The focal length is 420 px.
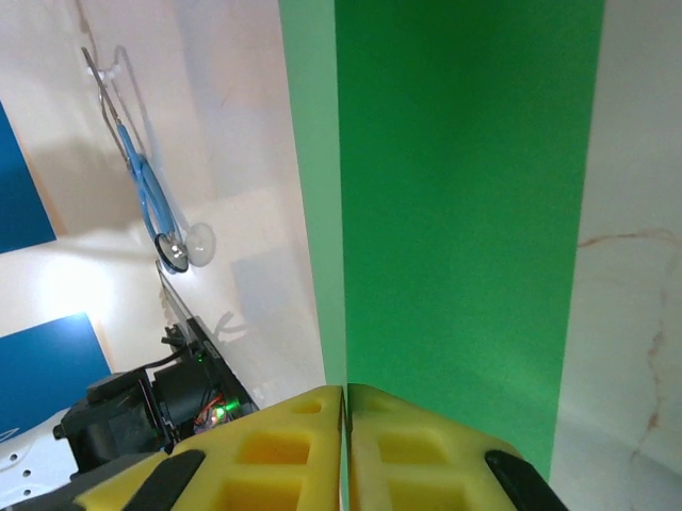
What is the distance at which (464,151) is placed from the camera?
0.085m

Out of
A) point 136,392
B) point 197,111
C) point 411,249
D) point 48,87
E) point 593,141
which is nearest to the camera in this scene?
point 593,141

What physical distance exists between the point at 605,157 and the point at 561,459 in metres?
0.070

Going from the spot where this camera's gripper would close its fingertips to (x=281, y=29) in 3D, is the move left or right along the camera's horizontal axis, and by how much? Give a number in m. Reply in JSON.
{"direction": "left", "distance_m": 0.022}

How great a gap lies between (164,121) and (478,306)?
1.058 ft

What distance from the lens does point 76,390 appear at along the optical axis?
2.252 ft

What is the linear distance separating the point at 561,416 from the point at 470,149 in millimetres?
62

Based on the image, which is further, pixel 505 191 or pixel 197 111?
pixel 197 111

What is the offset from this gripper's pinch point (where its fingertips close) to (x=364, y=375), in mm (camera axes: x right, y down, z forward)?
(5, -5, 5)

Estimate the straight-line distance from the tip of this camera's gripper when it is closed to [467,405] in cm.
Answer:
3.2

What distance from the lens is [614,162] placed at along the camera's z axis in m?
0.067

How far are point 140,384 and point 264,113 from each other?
349 millimetres

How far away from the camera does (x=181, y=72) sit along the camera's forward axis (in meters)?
0.257

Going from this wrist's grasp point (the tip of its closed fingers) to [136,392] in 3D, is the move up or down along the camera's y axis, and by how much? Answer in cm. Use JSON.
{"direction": "down", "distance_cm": 10.1}

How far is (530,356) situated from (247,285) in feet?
0.694

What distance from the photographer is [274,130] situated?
170 mm

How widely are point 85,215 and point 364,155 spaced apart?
67.4cm

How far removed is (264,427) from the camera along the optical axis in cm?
7.2

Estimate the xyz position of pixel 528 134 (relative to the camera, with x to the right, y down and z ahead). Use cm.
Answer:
(3.5, -2.2, 7.7)

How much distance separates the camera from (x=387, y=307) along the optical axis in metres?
0.096

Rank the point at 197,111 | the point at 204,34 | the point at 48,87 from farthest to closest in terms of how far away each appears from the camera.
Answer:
the point at 48,87
the point at 197,111
the point at 204,34

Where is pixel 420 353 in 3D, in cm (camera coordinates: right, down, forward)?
(2.0, 2.4, 10.1)

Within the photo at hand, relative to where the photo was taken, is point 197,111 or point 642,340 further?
point 197,111

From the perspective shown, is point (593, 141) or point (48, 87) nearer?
point (593, 141)

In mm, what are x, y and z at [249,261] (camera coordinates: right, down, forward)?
(-54, 3, 255)

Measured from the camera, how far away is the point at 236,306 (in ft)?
1.064

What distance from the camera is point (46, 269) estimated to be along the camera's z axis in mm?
622
